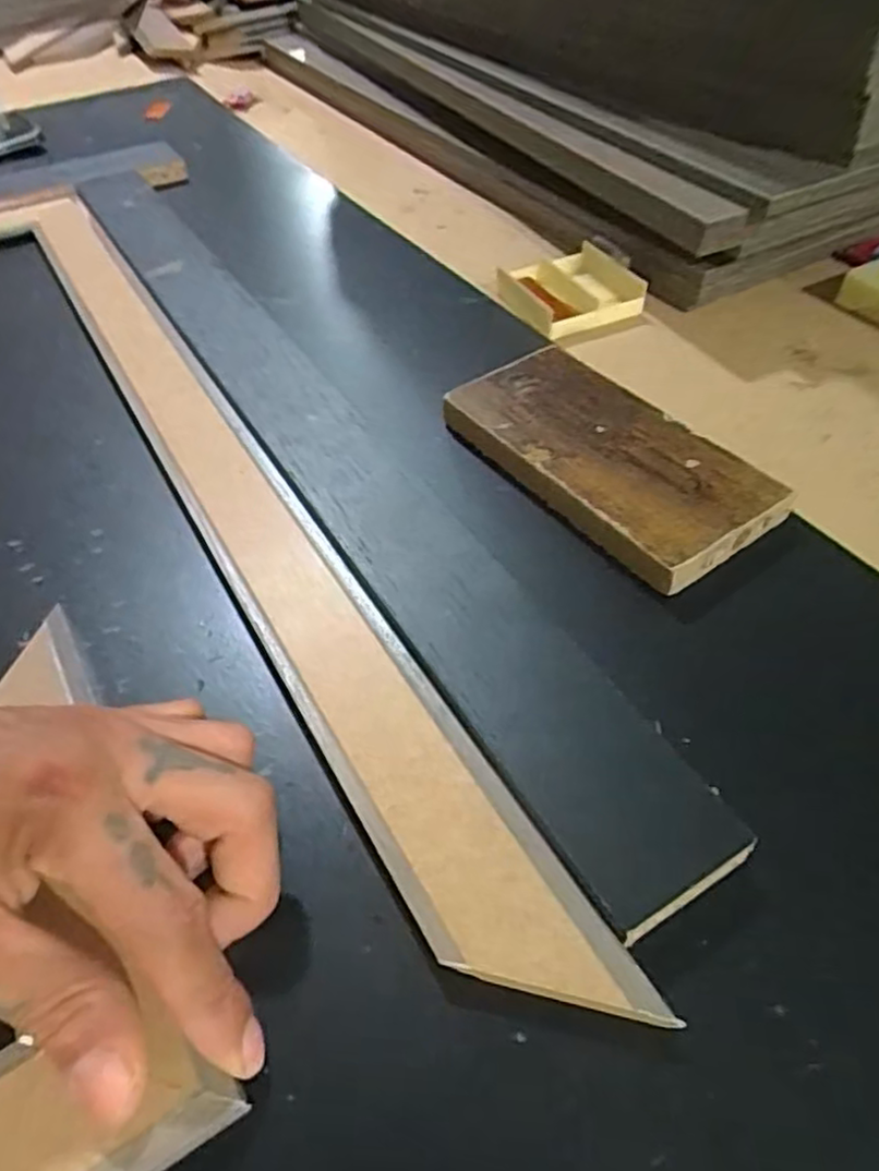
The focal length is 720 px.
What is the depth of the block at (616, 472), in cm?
33.6
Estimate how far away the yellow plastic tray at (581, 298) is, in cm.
45.0
